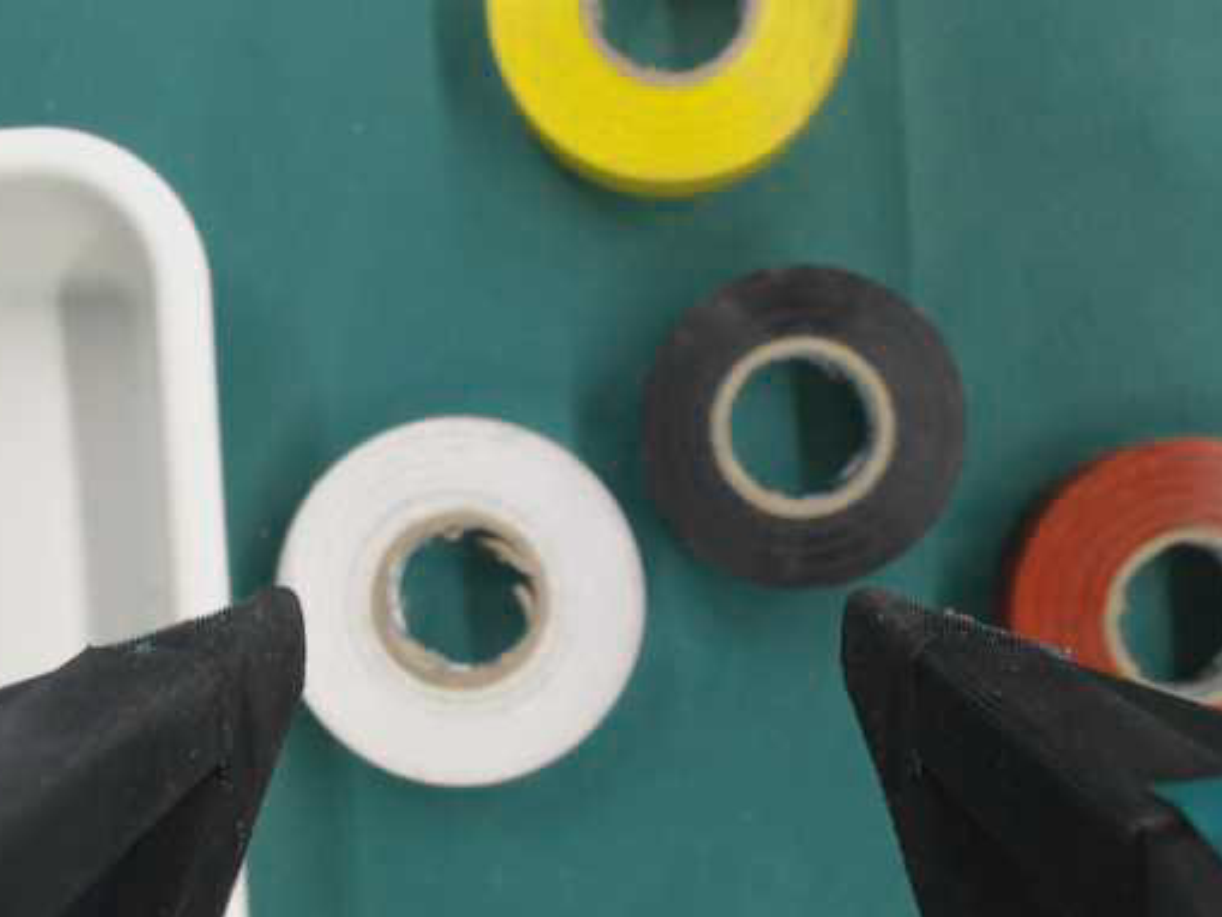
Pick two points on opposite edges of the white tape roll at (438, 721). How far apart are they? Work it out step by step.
Actual size ≈ 7.7 cm
Edge pixels: (426, 420), (505, 779)
Size in pixels = √((505 − 426)² + (779 − 420)²) = 368 px
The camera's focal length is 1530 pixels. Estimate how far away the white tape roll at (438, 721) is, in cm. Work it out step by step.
Distance = focal length × actual size / size in pixels = 1530 × 7.7 / 368 = 32.0 cm
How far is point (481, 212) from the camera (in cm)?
33.8
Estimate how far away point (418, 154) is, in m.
0.338
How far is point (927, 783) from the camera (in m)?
0.143
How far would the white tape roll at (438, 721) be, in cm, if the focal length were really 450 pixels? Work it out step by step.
Distance = focal length × actual size / size in pixels = 450 × 7.7 / 368 = 9.4 cm
